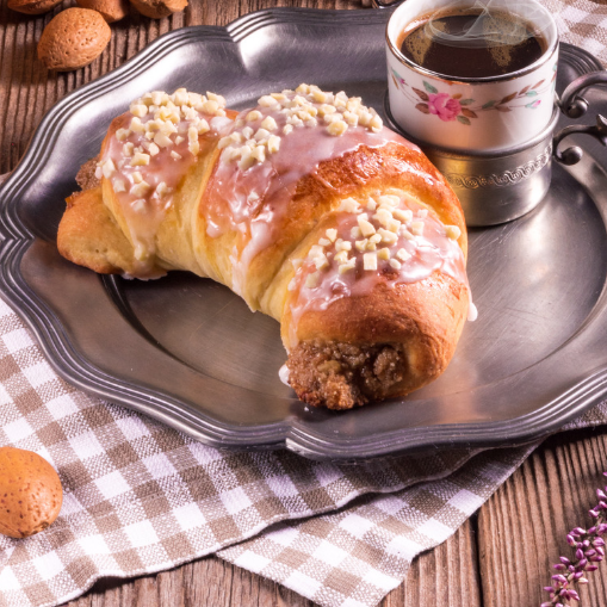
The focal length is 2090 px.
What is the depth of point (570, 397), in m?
0.66
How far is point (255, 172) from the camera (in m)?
0.70
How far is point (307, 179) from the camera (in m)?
0.69
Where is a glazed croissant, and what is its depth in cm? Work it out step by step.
Pixel: (289, 231)
Edge pixels: (103, 142), (474, 313)
Apparent span = sqrt((474 - 103)^2 + (313 - 142)^2) = 409 px
Actual span ≈ 13.6 cm
Distance from the camera = focal length * actual span / apparent span = 2090 * 13.6 / 409 = 69.5 cm
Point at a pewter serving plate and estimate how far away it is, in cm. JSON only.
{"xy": [520, 271], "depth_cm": 72.6}
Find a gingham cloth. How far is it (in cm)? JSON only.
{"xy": [273, 496], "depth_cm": 66.5}
